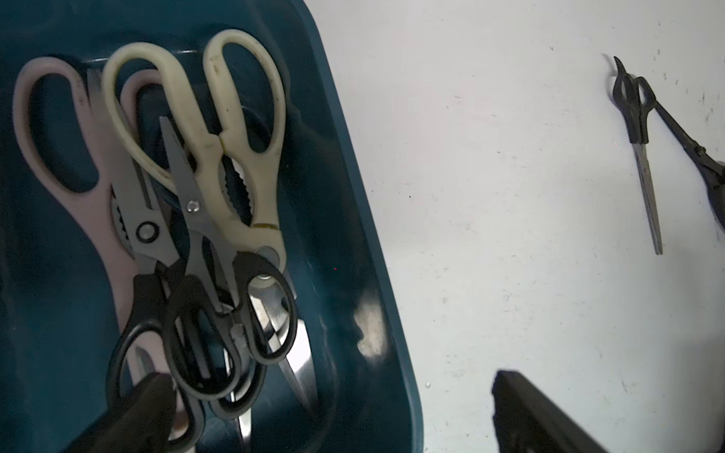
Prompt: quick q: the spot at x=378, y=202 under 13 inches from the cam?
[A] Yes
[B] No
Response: [A] Yes

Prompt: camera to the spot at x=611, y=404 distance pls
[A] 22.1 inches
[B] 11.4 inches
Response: [B] 11.4 inches

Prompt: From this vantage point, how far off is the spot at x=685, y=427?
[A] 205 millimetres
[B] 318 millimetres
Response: [B] 318 millimetres

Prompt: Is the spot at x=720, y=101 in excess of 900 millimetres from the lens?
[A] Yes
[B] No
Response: [B] No

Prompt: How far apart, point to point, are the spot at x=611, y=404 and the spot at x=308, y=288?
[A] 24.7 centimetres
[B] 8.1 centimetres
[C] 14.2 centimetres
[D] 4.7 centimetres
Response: [A] 24.7 centimetres

